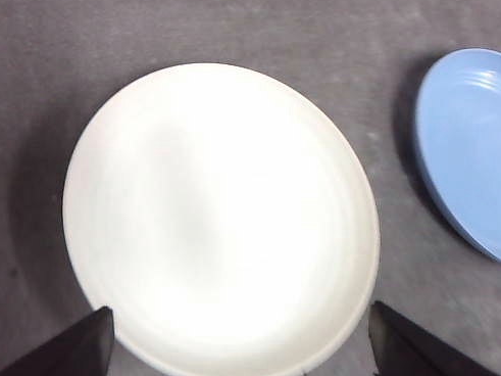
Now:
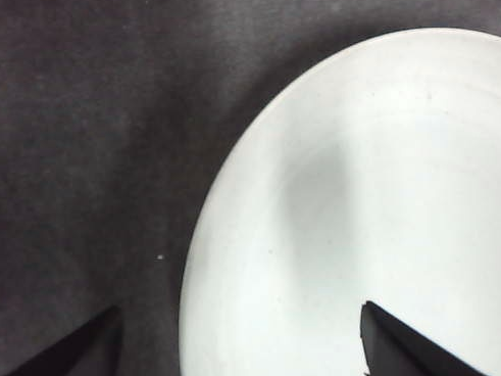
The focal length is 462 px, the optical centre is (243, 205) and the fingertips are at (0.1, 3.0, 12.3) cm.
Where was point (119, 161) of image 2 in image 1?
[25, 146]
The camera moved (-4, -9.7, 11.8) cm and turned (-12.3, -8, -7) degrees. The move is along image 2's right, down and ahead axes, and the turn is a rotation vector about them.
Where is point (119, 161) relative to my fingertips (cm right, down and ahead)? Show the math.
In image 1: (25, 146)
Lens distortion: small
Corrected for the turn = (25, 146) rotated by (12.3, 8, 7) degrees = (104, 24)
Shift in y = 24 − 161 = -137 px
Pixels from centre = 24 − 205 = -181 px
Depth = (focal length × move down − pixels from centre × move ahead) / shift = (462 × (-9.7) − (-181) × 11.8) / (-137) = (-4481.4 − (-2135.8)) / (-137) = -2345.6 / (-137) = 17.1 cm
Right of the camera = (x − centre x) × depth / focal length = (119 − 243) × 17.1 / 462 = -4.6 cm
Down from the camera = (y − centre y) × depth / focal length = (161 − 205) × 17.1 / 462 = -1.6 cm
Offset = (right, down, depth) − fingertips = (-4.6, -1.6, 17.1) − (0.1, 3.0, 12.3) = (-4.7, -4.6, 4.8) cm
Between the fingers? no
